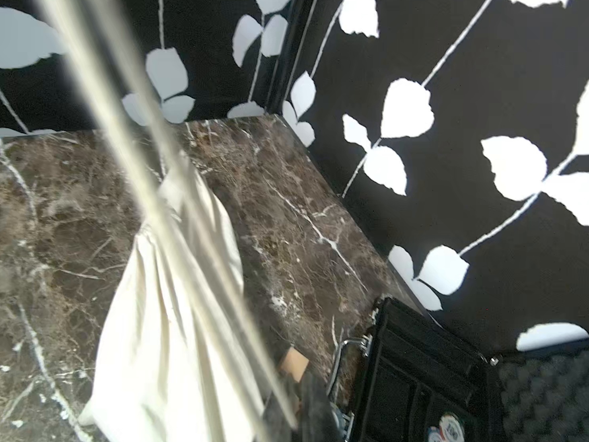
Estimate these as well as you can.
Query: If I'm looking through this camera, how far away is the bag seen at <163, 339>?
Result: 21.0 cm
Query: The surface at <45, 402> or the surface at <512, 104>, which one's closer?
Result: the surface at <45, 402>
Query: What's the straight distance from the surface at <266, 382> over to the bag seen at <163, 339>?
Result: 15.4 cm
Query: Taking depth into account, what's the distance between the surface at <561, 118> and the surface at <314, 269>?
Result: 37.1 cm
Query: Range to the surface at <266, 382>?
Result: 31.1 cm
